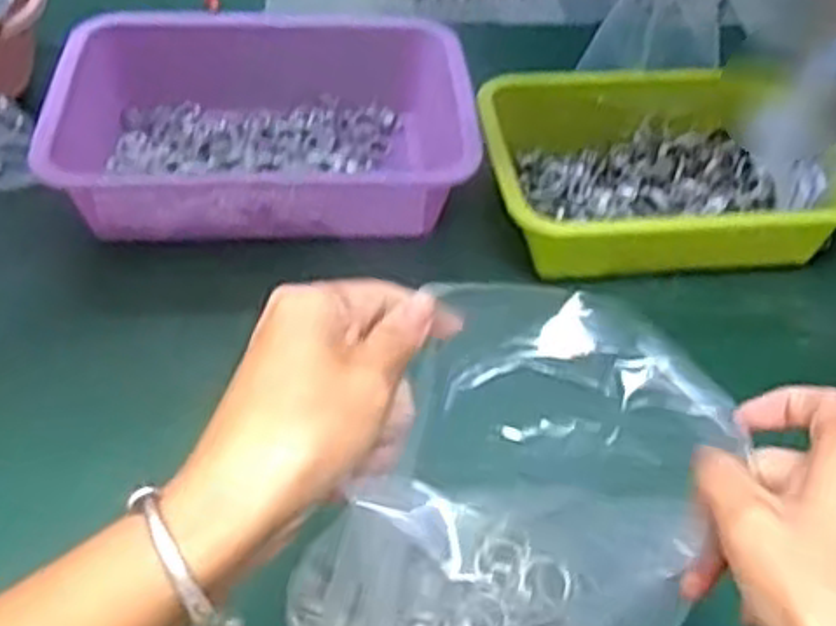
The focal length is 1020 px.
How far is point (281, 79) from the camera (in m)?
0.748
